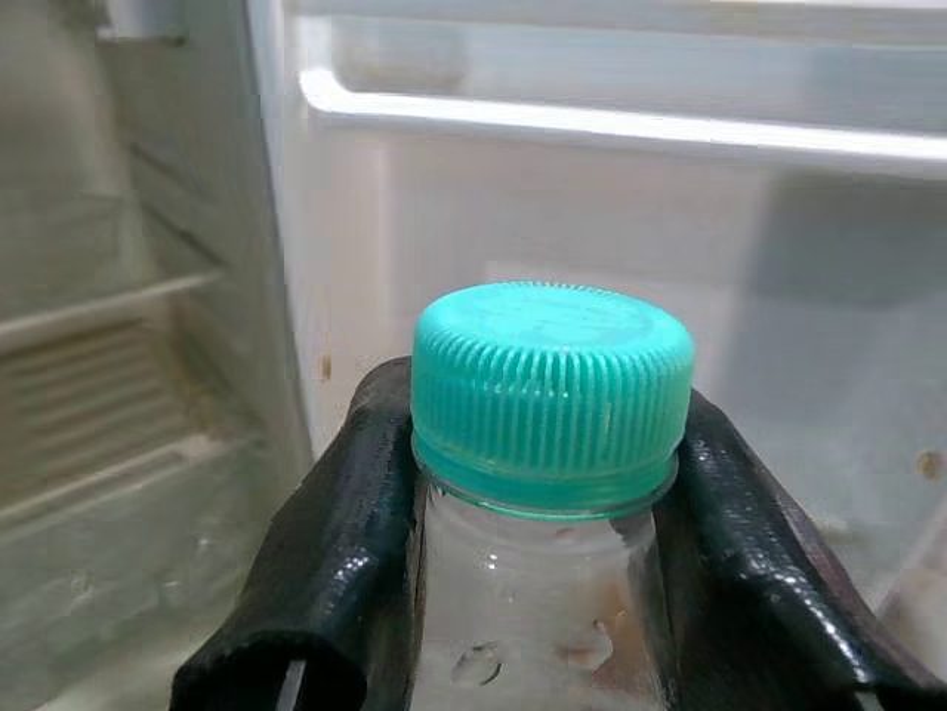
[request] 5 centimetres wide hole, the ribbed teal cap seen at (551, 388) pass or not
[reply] yep
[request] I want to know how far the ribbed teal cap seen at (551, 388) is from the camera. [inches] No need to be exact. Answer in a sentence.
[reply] Measured from the camera, the ribbed teal cap seen at (551, 388) is 2 inches away.
